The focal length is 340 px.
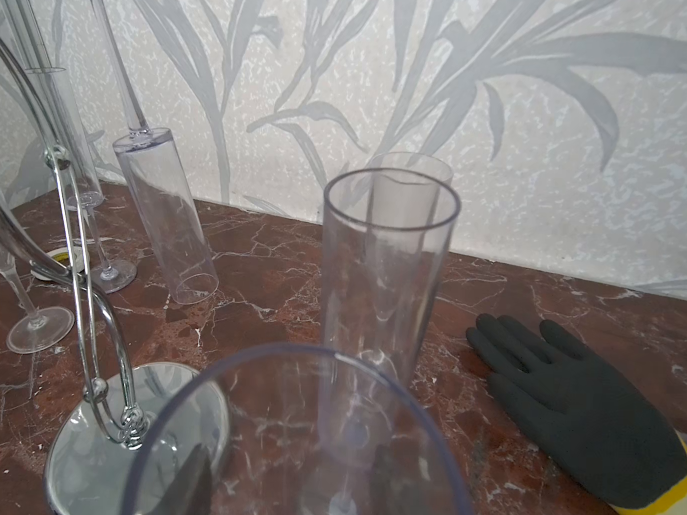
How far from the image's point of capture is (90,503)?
0.213 metres

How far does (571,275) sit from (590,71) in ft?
0.873

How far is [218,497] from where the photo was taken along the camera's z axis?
14.7cm

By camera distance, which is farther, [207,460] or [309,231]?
[309,231]

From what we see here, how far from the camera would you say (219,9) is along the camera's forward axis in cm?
49.7

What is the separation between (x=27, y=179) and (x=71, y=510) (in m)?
0.706

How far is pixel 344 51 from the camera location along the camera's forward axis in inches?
19.43

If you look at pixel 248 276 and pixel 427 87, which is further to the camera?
pixel 427 87

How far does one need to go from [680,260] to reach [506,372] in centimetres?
34.9

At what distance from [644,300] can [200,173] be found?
2.357 feet

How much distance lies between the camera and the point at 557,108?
0.480 metres

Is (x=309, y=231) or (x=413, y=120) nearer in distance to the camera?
(x=413, y=120)

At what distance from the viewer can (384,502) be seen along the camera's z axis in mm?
79

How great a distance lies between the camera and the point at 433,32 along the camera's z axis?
0.464 meters

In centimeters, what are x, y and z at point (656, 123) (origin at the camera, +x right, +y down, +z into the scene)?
(35.7, -14.6, 46.8)

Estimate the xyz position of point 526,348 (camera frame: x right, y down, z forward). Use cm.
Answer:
(18.1, 8.8, 38.1)

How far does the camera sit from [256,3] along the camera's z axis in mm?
482
